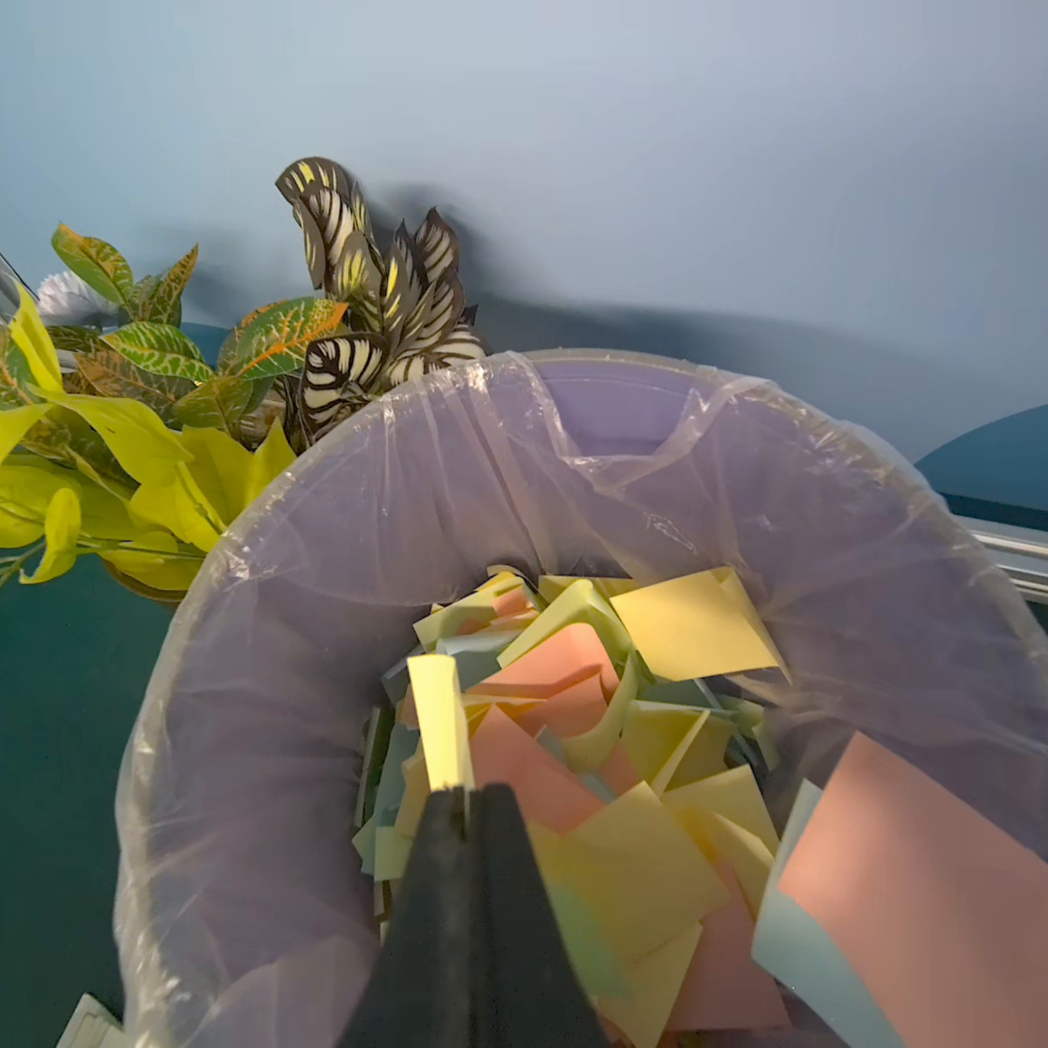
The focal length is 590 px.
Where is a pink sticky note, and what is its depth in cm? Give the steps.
Position in the image: (974, 941)
Edge pixels: (875, 1000), (1000, 829)
Size in pixels = √((1000 − 875)² + (1000 − 829)²) = 212 px
Real size ≈ 4.9 cm
Depth = focal length × real size ÷ size in pixels = 590 × 4.9 ÷ 212 = 13.6 cm
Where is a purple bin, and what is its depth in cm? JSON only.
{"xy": [567, 460], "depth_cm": 24.3}
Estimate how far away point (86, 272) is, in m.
0.317
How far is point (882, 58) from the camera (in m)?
0.231
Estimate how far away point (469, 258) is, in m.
0.364
